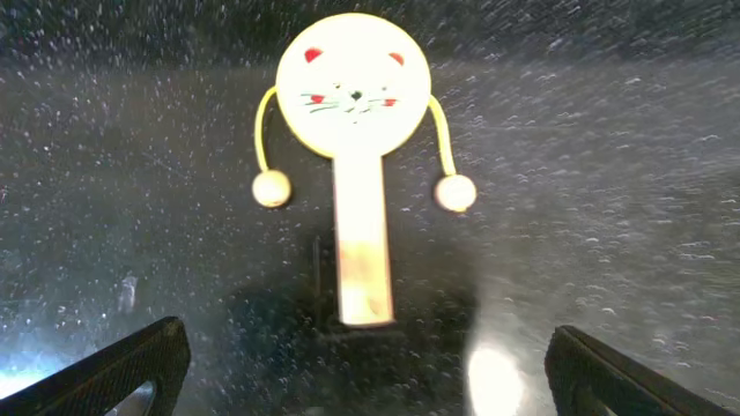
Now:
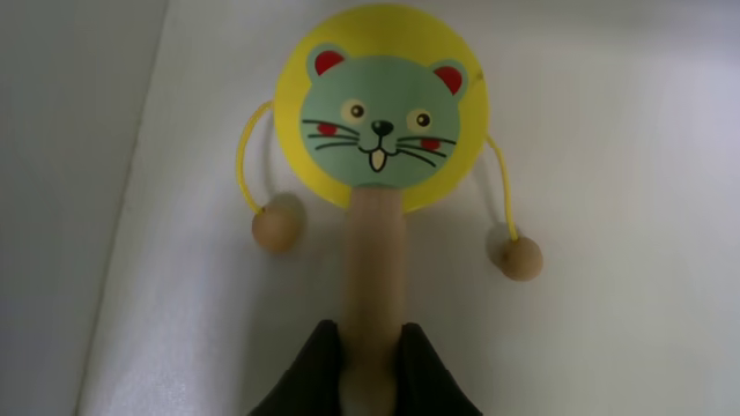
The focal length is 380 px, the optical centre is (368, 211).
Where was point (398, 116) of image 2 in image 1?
moved
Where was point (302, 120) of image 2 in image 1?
moved
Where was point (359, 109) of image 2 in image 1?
moved
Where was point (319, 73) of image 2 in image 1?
moved
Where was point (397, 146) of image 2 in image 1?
moved
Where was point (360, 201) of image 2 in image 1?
moved
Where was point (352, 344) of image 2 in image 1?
moved
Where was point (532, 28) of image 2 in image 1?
out of view
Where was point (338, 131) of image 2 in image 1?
moved
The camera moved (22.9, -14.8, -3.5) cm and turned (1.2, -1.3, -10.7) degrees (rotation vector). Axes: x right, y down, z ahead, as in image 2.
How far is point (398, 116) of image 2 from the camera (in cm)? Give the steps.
In image 1: it moved, so can't triangulate
Depth by eye ≈ 8.8 cm
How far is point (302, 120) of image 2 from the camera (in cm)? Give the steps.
In image 1: it moved, so can't triangulate
Depth by eye ≈ 8.9 cm
